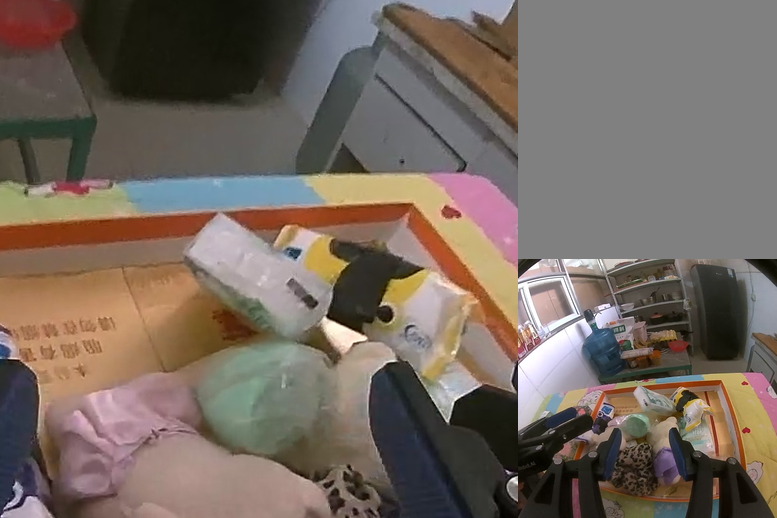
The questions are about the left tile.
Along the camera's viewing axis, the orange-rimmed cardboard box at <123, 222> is 10.8 inches out.
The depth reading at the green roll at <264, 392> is 7.3 inches.
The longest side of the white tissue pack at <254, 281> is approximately 2.3 inches.
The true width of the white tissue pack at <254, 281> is 1.1 inches.
